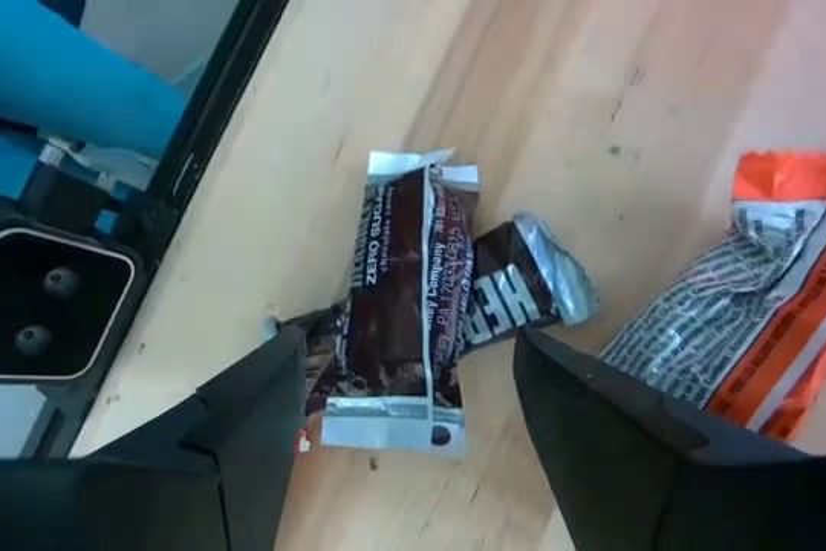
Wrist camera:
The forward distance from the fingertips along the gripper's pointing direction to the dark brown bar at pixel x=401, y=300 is 9 mm.
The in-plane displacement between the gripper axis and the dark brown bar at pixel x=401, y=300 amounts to 5 mm to the left and 10 mm up.
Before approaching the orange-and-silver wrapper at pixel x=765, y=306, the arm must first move 65 mm to the right and 16 mm up.
